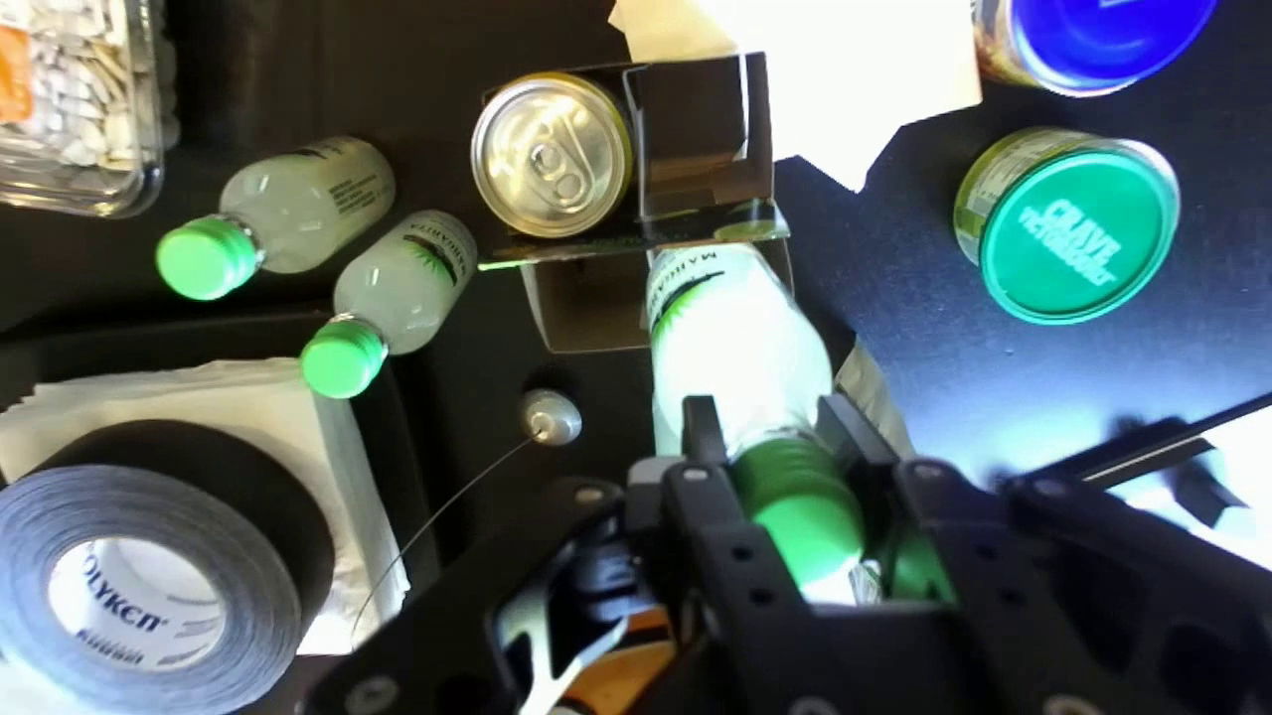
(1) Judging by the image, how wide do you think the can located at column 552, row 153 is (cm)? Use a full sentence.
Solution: The real width of the can located at column 552, row 153 is roughly 5.7 cm.
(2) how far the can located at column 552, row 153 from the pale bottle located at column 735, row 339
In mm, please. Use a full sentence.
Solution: The straight-line distance between the can located at column 552, row 153 and the pale bottle located at column 735, row 339 is 112 mm.
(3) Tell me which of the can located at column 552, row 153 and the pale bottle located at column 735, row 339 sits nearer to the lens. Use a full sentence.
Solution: For the can located at column 552, row 153 versus the pale bottle located at column 735, row 339, closer to the camera is the pale bottle.
